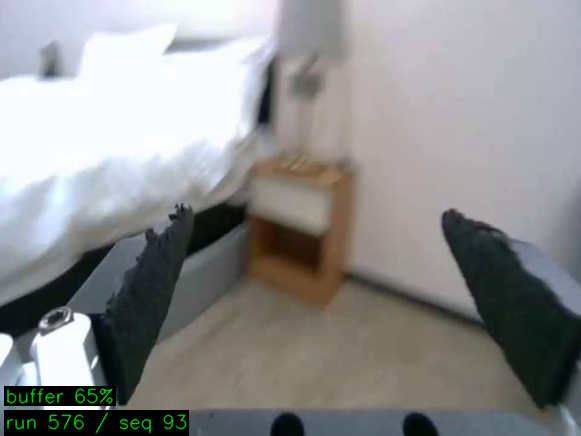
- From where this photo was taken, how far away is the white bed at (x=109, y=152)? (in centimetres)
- 81.1 cm
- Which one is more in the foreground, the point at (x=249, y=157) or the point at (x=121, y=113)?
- the point at (x=121, y=113)
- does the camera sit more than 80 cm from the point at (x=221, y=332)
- yes
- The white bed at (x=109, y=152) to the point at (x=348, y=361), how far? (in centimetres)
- 92.4 cm
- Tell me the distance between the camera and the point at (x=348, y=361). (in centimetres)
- 107.5 cm
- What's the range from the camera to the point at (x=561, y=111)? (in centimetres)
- 105.6 cm
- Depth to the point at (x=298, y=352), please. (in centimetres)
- 108.8 cm
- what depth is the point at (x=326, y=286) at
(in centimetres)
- 131.7 cm
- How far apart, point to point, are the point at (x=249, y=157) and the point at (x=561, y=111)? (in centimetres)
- 122.9 cm
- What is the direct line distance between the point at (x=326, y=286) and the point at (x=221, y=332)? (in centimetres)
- 47.2 cm
